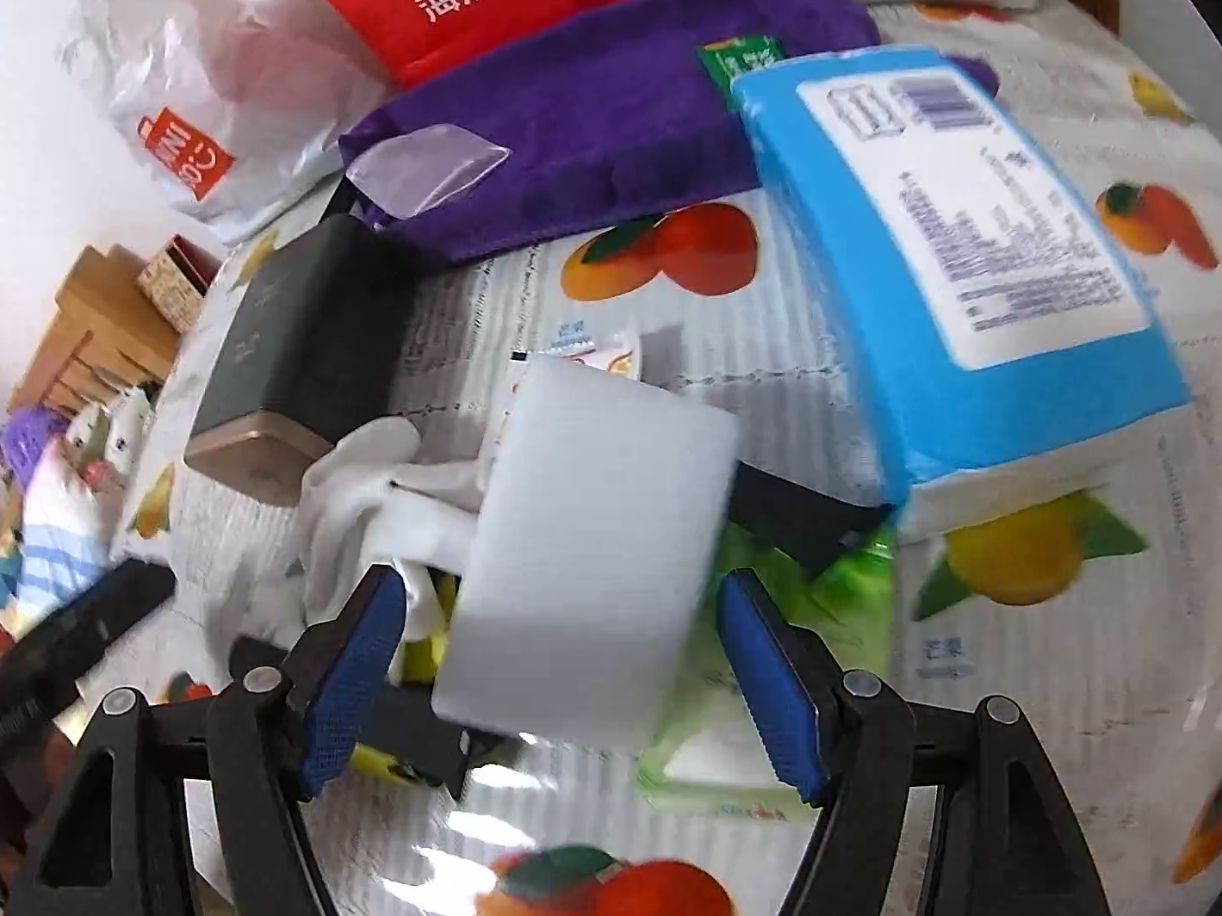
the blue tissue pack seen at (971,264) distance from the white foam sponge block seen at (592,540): 105 mm
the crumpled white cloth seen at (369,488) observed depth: 142 mm
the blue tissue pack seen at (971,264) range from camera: 88 mm
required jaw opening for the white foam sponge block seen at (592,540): 48 mm
